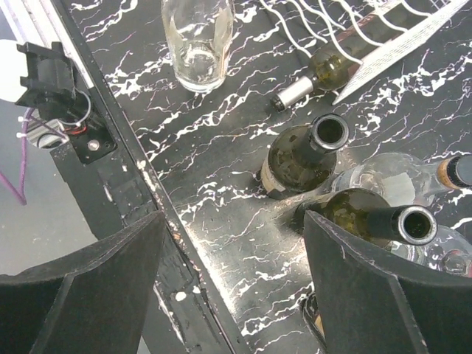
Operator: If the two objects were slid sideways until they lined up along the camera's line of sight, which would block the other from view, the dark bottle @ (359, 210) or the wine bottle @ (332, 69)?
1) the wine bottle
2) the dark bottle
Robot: 2
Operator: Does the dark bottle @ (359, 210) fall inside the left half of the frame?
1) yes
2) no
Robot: 2
